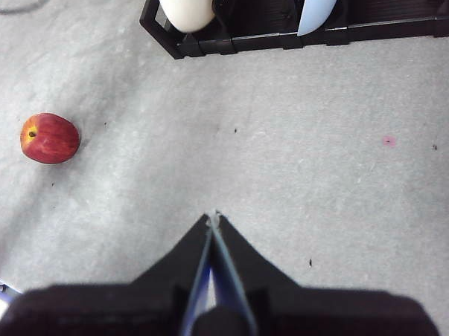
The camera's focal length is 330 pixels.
Q1. Would a sideways shift to the camera's left take the gripper toward or away from the apple?
A1. toward

Q2. If the gripper moved right, as seen from its wrist camera, would that carry it toward the apple?
A2. no

